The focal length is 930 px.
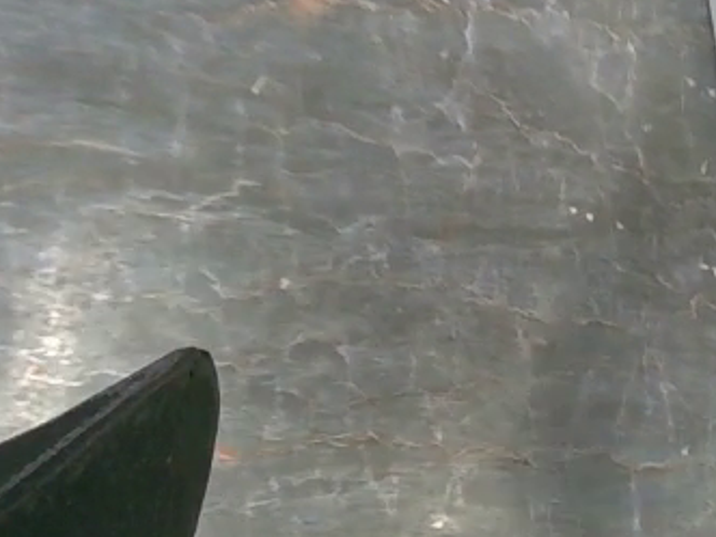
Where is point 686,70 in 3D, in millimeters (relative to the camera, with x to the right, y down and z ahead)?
(137, -83, 371)

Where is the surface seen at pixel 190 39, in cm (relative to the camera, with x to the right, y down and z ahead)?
(-5.8, -8.1, 34.2)

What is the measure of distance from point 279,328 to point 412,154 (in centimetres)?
8.1

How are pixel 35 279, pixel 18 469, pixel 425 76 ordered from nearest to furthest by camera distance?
pixel 18 469
pixel 35 279
pixel 425 76

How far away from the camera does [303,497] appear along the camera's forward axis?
13.49 inches

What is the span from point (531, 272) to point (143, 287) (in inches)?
5.61

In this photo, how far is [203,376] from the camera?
149 millimetres

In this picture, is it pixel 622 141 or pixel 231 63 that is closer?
pixel 231 63

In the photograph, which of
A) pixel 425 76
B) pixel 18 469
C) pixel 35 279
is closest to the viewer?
pixel 18 469

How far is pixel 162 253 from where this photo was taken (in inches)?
13.32

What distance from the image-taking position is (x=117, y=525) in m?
0.115

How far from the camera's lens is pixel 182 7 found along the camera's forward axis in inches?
13.45

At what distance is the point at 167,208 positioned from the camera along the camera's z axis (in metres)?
0.339

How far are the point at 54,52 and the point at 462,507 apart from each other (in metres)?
0.218

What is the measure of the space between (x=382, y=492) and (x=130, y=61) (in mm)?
178

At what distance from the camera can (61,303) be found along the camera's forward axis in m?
0.333

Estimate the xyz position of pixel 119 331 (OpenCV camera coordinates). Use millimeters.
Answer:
(-80, 21, 335)

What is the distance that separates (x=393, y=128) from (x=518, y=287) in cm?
7.8

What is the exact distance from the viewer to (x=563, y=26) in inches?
14.32

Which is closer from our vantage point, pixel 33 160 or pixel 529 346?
pixel 33 160

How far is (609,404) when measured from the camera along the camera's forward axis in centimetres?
36.2

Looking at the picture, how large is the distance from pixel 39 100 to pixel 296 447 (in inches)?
5.86

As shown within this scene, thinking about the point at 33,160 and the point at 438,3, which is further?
the point at 438,3
